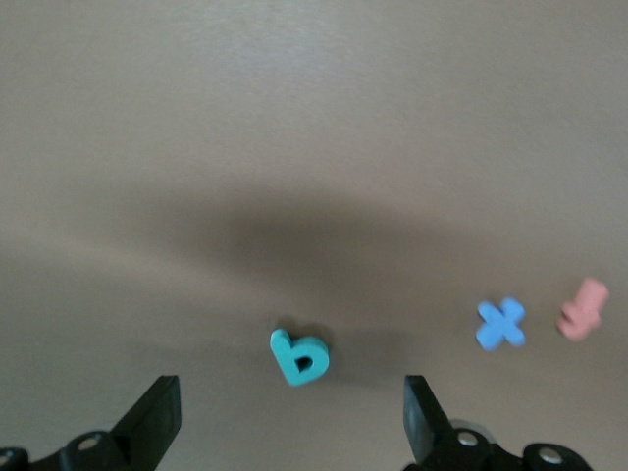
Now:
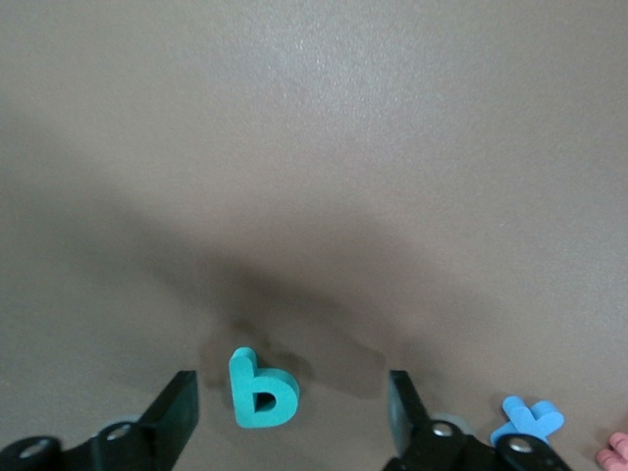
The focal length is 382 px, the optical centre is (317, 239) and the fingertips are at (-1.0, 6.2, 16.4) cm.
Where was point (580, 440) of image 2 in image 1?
[539, 317]
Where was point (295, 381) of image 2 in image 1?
[323, 342]
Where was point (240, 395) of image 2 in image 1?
[285, 364]
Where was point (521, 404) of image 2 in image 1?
[491, 306]
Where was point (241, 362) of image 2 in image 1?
[278, 340]
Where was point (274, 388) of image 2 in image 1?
[308, 352]
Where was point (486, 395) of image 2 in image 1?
[465, 308]
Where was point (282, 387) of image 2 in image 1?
[314, 349]
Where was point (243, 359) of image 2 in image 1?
[279, 338]
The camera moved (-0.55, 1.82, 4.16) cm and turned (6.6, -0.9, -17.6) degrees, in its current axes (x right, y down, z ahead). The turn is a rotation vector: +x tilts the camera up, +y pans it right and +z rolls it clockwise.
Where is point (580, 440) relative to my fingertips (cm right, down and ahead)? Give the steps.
Same point in image 1: (539, 317)
Lens distortion: small
With the camera's turn undone = (539, 317) rotated by (-6.6, 0.9, 17.6) degrees = (514, 433)
Disparity in x = 514 − 580 = -66 px
Pixels from centre = 514 − 317 = 197 px
Depth = (focal length × move right − pixels from centre × move ahead) ÷ disparity = (382 × (-0.55) − 197 × 4.16) ÷ (-66) = (-210.1 − 819.52) ÷ (-66) = -1029.62 ÷ (-66) = 15.6 cm
Right of the camera ≈ 10.9 cm
Down from the camera ≈ 8.3 cm
Offset = (right, down, depth) − fingertips = (10.9, 8.3, 15.6) − (-1.0, 6.2, 16.4) = (11.9, 2.1, -0.8) cm
Between the fingers? no
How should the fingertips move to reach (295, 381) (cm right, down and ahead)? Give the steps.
Same point in image 1: (323, 342)
Lens distortion: small
With the camera's turn undone = (323, 342) rotated by (-6.6, 0.9, 17.6) degrees = (290, 388)
Disparity in y = 388 − 381 = 7 px, too small to triangulate
Estimated depth ≈ 15.7 cm
Right of the camera = (x − centre x) × depth ÷ focal length = (295 − 317) × 15.7 ÷ 382 = -0.9 cm
Down from the camera = (y − centre y) × depth ÷ focal length = (381 − 239) × 15.7 ÷ 382 = 5.8 cm
Offset = (right, down, depth) − fingertips = (-0.9, 5.8, 15.7) − (-1.0, 6.2, 16.4) = (0.1, -0.4, -0.7) cm
Between the fingers? yes
